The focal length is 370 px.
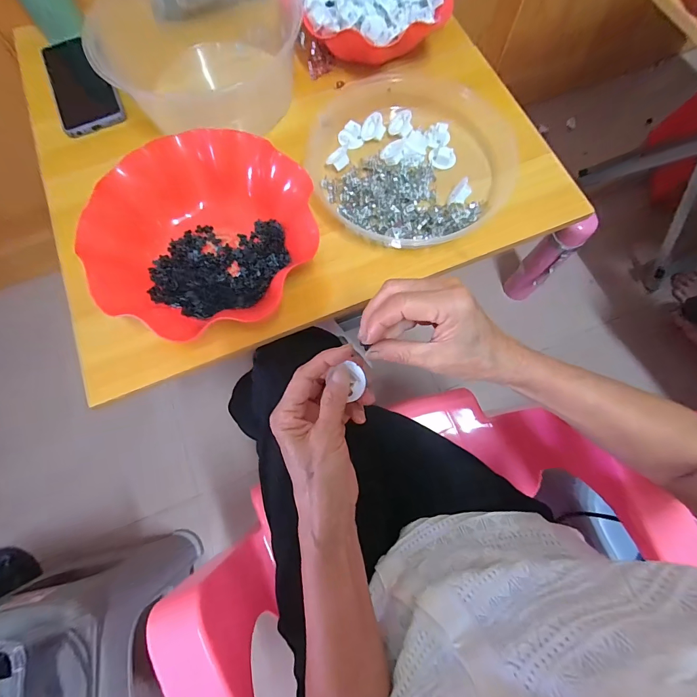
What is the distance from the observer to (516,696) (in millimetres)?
217

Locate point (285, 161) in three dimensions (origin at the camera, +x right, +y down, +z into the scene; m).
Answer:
(-0.065, -0.194, 0.379)

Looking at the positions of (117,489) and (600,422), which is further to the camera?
(117,489)

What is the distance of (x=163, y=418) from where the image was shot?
2.800 ft

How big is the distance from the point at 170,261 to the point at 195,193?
81 mm

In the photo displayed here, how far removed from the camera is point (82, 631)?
48.4cm

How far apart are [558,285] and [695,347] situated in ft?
1.10

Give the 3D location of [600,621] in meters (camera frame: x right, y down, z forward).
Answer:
(0.153, 0.165, 0.221)

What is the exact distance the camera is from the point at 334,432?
0.27 m

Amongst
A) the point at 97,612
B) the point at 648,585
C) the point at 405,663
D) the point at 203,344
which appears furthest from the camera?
the point at 97,612

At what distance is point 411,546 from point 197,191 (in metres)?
0.45

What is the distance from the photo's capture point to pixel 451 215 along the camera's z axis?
1.388 feet

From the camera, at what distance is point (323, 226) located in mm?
434

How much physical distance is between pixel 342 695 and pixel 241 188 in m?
0.47

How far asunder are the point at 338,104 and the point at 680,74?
1360 mm

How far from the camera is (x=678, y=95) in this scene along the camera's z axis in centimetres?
118.9

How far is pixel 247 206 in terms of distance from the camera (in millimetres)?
421

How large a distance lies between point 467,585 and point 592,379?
19.6cm

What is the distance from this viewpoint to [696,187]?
0.76 meters

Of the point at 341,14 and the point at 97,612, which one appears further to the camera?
the point at 97,612

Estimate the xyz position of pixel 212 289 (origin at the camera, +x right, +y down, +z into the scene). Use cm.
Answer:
(-14.5, -6.3, 39.1)

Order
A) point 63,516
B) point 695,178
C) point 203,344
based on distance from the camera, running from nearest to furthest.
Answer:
1. point 203,344
2. point 695,178
3. point 63,516
